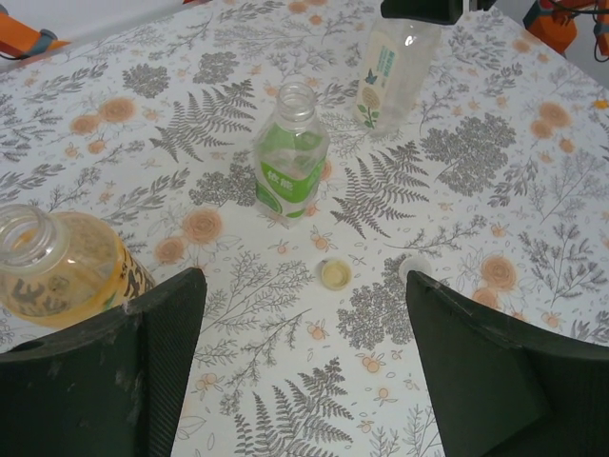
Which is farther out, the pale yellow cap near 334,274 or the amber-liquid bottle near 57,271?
The pale yellow cap.
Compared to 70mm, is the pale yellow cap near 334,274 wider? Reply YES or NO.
NO.
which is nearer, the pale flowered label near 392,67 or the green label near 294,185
The green label.
